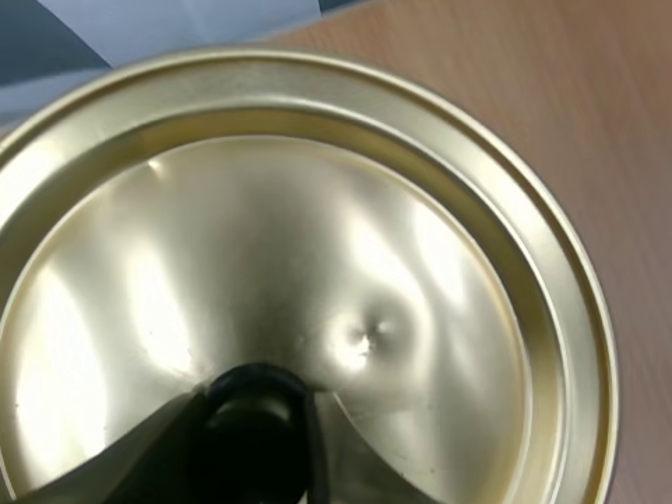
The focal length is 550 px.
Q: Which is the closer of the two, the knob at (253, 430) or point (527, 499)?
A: It's the knob at (253, 430).
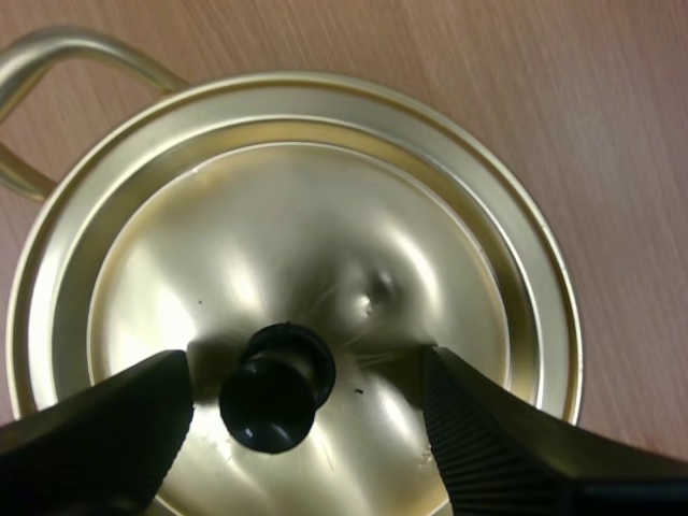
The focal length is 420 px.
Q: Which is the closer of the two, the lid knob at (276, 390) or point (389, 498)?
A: It's the lid knob at (276, 390).
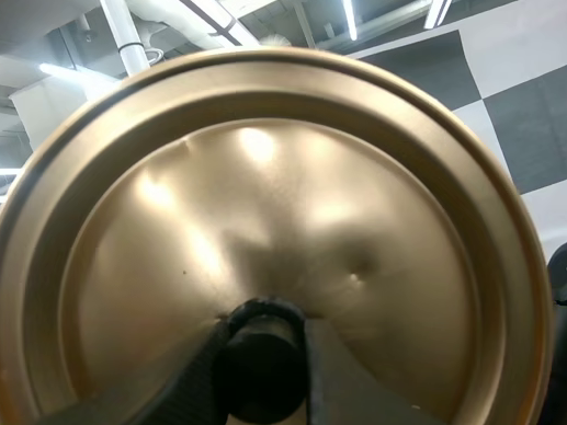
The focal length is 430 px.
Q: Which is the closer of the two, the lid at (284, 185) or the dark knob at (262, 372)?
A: It's the dark knob.
